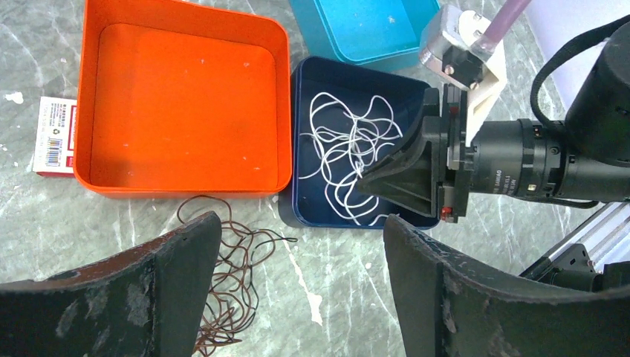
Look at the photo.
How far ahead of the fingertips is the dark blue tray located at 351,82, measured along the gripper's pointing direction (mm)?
About 268 mm.

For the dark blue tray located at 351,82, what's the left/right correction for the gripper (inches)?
Right by 1.9 in.

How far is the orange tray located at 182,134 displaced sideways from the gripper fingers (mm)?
Left by 135 mm.

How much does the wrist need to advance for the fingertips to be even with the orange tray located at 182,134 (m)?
About 0.169 m.

